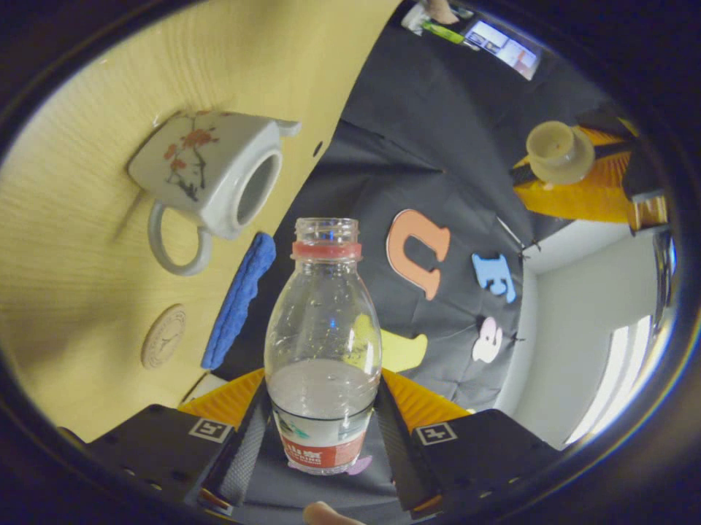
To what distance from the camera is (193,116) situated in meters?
0.07

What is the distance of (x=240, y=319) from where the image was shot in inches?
17.97

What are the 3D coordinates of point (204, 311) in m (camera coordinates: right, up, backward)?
(-0.240, -0.093, -0.327)

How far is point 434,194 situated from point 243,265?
957mm

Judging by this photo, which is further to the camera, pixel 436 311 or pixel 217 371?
pixel 436 311

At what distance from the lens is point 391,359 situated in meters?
0.74

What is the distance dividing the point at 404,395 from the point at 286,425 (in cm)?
6.6

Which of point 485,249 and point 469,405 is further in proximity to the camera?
point 485,249

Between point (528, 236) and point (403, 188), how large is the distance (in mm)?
1025

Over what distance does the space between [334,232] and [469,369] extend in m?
1.14

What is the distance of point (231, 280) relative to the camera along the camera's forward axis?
1.418ft

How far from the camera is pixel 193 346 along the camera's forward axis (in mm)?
315

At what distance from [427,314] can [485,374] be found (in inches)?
23.90

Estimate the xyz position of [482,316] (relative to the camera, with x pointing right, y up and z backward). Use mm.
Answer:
(667, -299, -1014)

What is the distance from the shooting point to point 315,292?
0.10 metres

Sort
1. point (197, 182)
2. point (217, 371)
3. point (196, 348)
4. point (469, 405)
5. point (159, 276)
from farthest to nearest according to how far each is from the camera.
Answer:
point (469, 405), point (217, 371), point (196, 348), point (159, 276), point (197, 182)

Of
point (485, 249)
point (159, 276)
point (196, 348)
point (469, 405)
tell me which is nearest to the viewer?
point (159, 276)

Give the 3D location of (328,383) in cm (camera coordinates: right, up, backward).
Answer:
(-0.8, -6.1, -9.1)

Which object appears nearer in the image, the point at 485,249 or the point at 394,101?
the point at 394,101

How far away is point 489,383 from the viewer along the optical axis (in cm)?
94.9

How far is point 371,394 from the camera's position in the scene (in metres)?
0.10

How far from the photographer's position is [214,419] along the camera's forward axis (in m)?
0.06

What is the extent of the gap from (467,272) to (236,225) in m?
1.13
